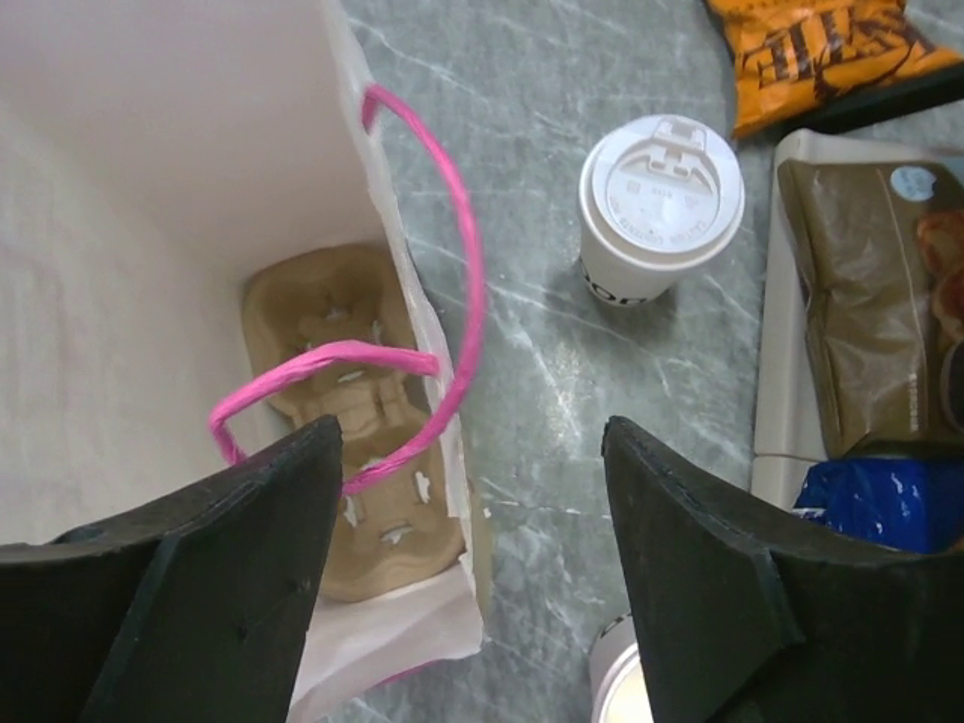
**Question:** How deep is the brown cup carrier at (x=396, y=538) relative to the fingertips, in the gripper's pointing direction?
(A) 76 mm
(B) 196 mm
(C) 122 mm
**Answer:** (A)

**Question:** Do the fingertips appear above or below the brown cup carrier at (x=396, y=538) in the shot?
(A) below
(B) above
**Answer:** (B)

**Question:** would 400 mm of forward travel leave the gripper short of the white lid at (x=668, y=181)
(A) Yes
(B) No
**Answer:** (B)

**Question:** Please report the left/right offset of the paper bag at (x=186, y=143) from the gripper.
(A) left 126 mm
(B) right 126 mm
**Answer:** (A)

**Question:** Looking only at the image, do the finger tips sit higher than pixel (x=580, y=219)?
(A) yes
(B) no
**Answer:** (B)

